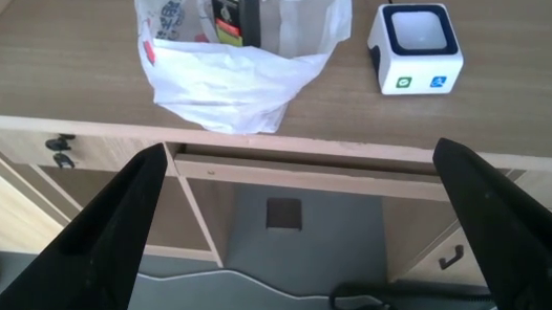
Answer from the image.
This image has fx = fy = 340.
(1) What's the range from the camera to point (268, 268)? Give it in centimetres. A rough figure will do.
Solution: 103 centimeters.
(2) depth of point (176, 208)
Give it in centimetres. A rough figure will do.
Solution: 99 centimeters.
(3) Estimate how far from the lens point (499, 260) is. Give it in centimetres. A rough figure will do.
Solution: 9 centimeters.
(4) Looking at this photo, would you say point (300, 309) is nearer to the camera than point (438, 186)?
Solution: No.
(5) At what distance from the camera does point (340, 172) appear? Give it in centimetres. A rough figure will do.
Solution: 50 centimeters.
